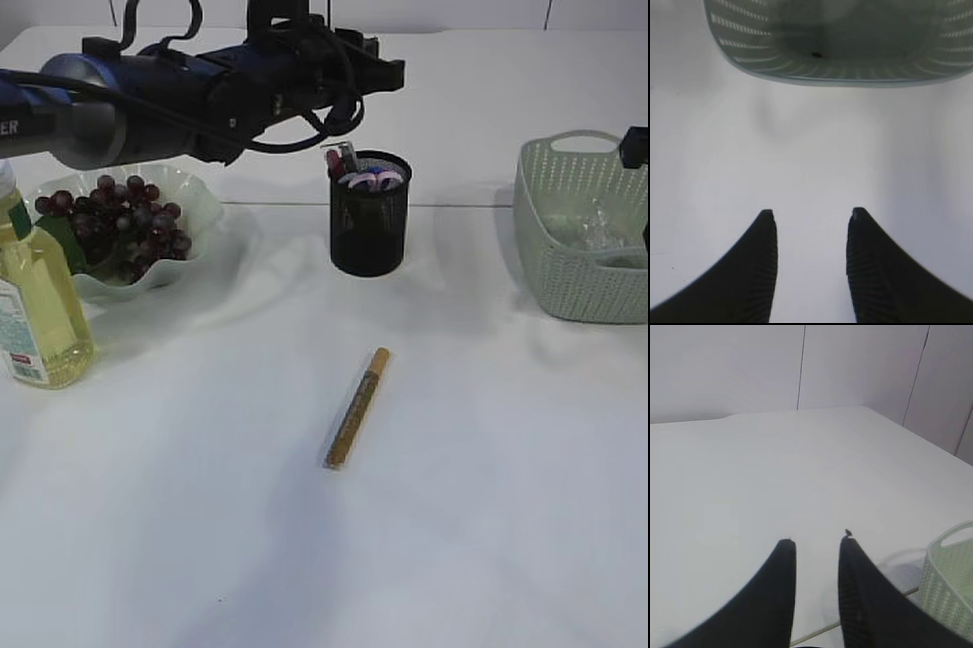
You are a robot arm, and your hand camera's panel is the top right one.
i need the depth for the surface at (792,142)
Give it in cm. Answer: Its depth is about 26.4 centimeters.
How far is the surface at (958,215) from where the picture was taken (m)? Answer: Around 0.258 meters.
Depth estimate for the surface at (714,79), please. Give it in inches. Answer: The depth is 10.3 inches.
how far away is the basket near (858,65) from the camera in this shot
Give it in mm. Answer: Depth: 237 millimeters.
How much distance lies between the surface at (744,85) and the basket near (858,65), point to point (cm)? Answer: I get 9.2 centimeters.
